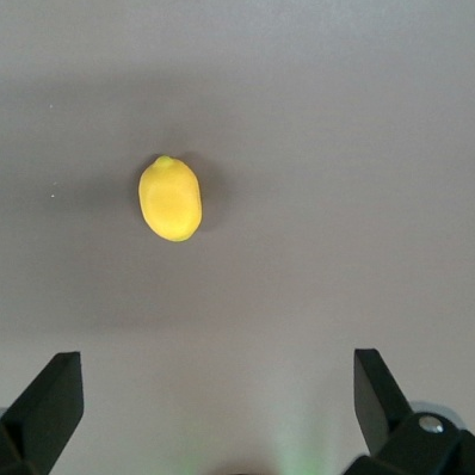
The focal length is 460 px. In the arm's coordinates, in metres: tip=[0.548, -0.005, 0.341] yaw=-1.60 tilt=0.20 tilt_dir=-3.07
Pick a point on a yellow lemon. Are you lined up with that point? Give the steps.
Yellow lemon: pixel (170, 193)
Going straight down, the gripper lands at: (228, 145)
Offset right in the image ≈ -0.055 m
Offset up in the image ≈ -0.034 m
Image right, in the arm's axes = (cos(yaw), sin(yaw)) = (cos(-1.60), sin(-1.60)) = (-0.029, -1.000)
Image up, in the arm's axes = (-sin(yaw), cos(yaw)) = (1.000, -0.029)
Move = offset right * image right + offset up * image up = -0.055 * (-0.029, -1.000) + (-0.034) * (1.000, -0.029) = (-0.032, 0.056) m
Goal = tip + move = (0.548, -0.005) + (-0.032, 0.056) = (0.516, 0.051) m
Distance to move = sqrt((-0.032)^2 + 0.056^2) = 0.064 m
Lined up (within 0.02 m)? 0.064 >= 0.02, so no
